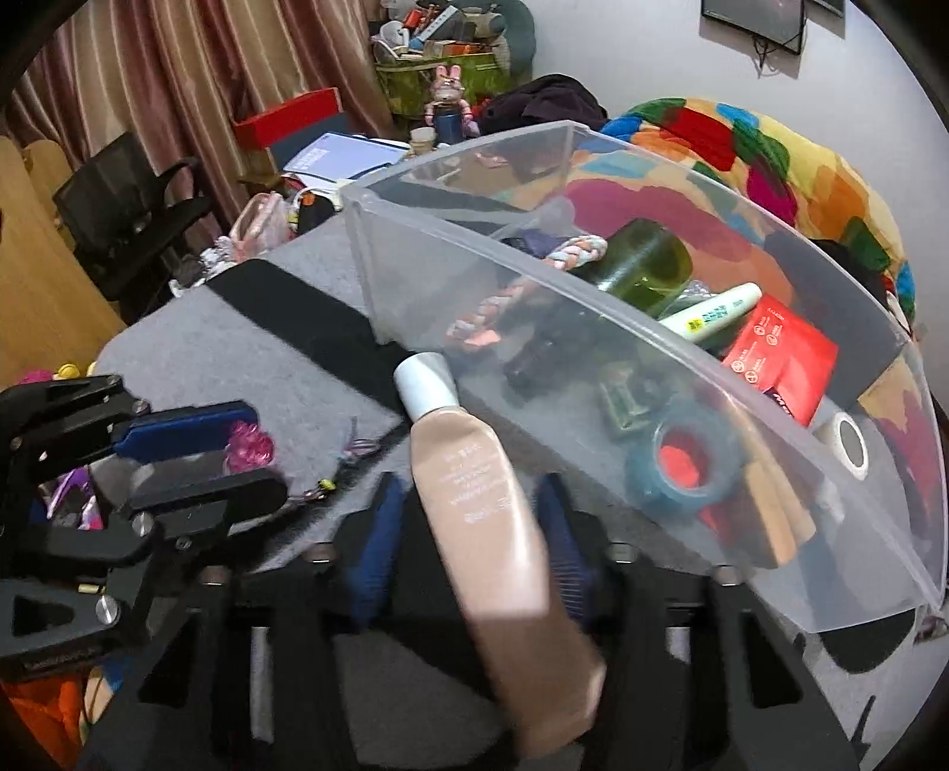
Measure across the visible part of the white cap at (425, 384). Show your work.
True span ~ 2.0 cm
Opposite edges: (399, 394), (451, 375)
Span in the image = sqrt((451 - 399)**2 + (394 - 375)**2) = 55 px
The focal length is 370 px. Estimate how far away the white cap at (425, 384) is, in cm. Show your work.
Depth = focal length * true span / span in the image = 370 * 2.0 / 55 = 13.5 cm
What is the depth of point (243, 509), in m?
0.09
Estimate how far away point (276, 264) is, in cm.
19.9
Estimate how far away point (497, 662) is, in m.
0.08
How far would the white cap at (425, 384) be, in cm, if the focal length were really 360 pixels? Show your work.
Depth = focal length * true span / span in the image = 360 * 2.0 / 55 = 13.1 cm
